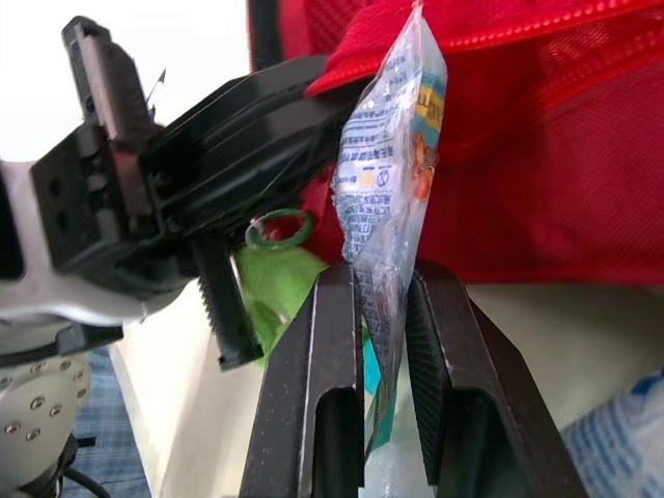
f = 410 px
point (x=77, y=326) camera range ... 141 mm.
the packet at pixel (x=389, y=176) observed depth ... 81 mm.
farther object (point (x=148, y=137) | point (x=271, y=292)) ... Point (x=271, y=292).
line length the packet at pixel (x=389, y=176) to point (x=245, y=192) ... 44 mm.
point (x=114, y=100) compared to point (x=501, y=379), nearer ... Point (x=501, y=379).
